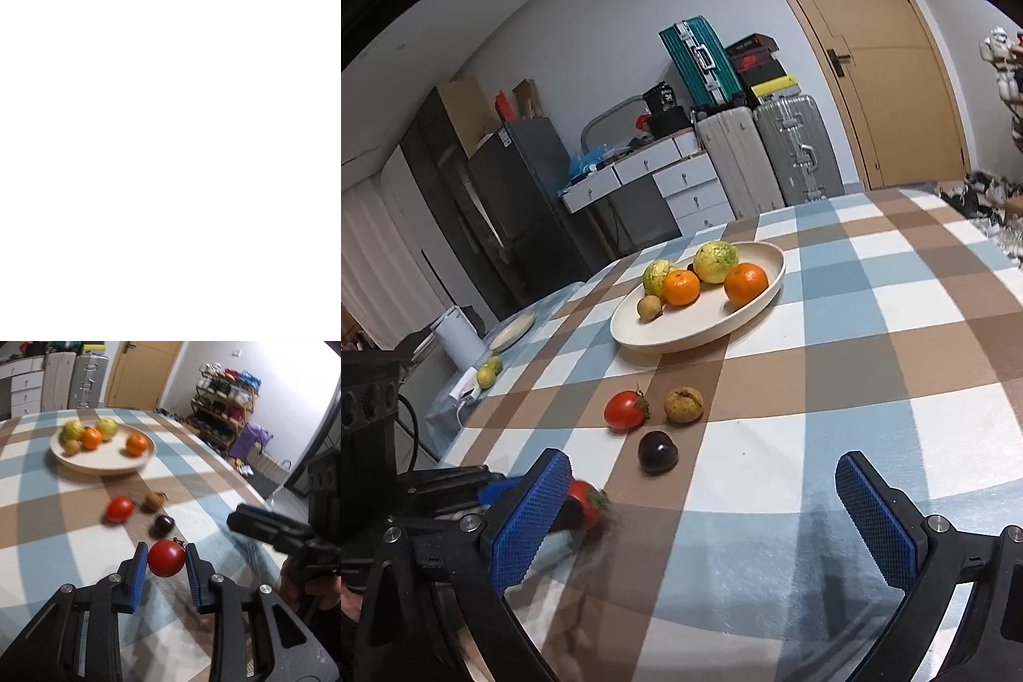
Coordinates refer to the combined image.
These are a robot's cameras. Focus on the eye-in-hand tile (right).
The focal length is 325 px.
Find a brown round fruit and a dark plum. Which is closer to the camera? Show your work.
Brown round fruit: pixel (683, 405), depth ~ 21.7 cm
Dark plum: pixel (657, 450), depth ~ 19.6 cm
Comparison: 19.6 < 21.7
Closer: dark plum
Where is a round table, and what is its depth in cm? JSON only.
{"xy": [925, 343], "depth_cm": 19.0}
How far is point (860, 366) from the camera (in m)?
0.20
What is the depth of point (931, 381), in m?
0.17
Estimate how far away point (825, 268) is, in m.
0.32
